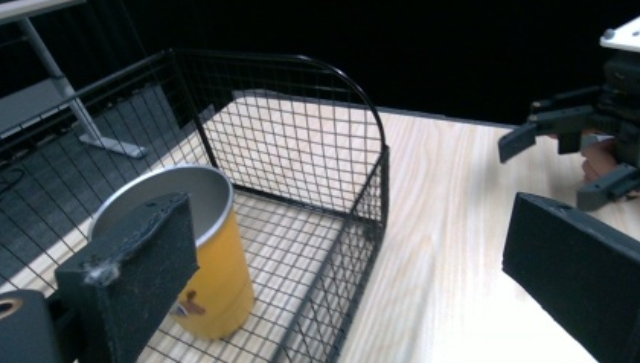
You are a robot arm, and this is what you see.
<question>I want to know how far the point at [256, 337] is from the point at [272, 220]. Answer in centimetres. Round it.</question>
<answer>Roughly 12 centimetres.</answer>
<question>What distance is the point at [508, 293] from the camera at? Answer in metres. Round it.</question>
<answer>Roughly 0.26 metres.</answer>
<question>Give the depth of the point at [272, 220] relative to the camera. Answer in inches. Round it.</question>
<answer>Roughly 14 inches.</answer>
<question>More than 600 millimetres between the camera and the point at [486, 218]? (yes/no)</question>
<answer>No.</answer>
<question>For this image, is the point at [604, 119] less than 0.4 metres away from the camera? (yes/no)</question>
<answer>Yes.</answer>
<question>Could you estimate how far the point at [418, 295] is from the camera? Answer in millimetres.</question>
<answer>Roughly 268 millimetres.</answer>
